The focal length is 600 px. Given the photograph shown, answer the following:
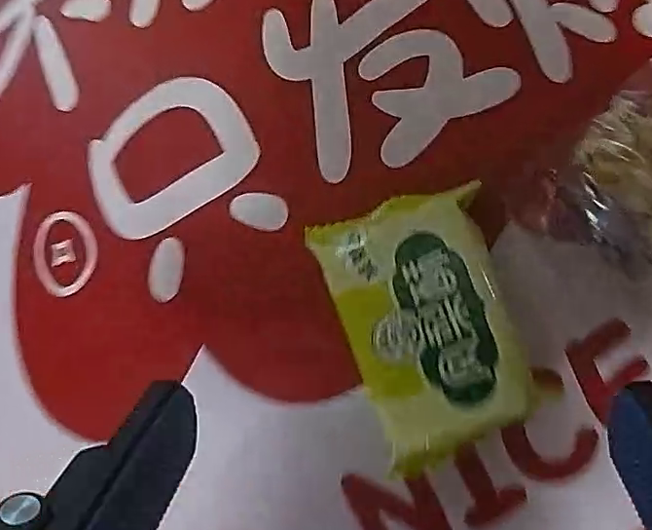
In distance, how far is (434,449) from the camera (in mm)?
139

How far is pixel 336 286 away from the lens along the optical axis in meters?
0.151

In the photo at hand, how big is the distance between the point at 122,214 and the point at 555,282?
0.441 ft

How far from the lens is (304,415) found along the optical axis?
0.532ft

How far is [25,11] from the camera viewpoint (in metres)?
0.221

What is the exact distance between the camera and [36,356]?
0.186 meters

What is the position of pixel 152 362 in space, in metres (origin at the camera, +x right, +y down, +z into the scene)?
(-0.053, 0.030, 0.175)

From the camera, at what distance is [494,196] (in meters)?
0.162

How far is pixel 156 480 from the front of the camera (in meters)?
0.100

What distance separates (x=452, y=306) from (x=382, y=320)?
1.7 centimetres

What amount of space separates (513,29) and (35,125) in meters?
0.174

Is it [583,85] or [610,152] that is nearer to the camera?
[610,152]

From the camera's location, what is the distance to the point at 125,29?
0.669 ft

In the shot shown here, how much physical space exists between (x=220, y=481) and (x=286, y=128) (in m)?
0.107

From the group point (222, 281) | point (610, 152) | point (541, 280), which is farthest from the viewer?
point (222, 281)

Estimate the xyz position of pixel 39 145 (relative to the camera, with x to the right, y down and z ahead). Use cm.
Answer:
(-10.8, -4.2, 20.2)

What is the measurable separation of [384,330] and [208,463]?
67 mm

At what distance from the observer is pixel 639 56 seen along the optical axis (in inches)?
6.27

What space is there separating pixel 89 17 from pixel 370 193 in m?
0.138

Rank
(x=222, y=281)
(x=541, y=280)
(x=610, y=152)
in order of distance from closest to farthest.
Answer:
(x=610, y=152) < (x=541, y=280) < (x=222, y=281)

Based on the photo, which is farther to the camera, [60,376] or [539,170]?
[60,376]

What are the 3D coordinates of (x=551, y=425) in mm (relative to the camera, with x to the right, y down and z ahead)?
(59, 43, 147)
